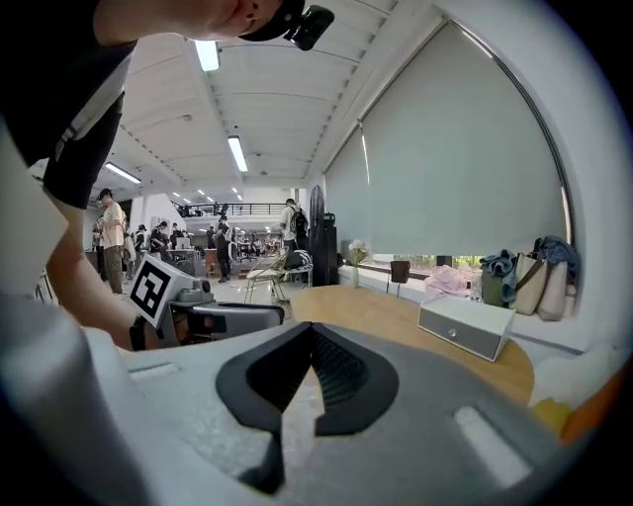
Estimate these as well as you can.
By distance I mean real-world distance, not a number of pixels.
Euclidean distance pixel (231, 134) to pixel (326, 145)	218.3cm
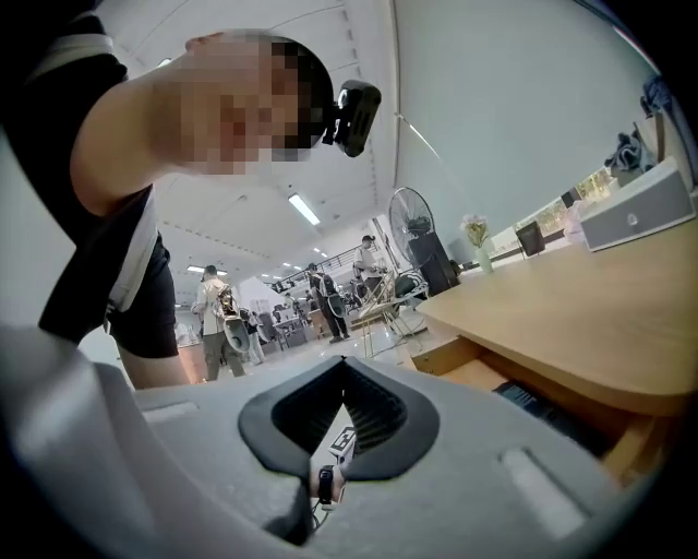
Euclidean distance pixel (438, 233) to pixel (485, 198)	100.4cm
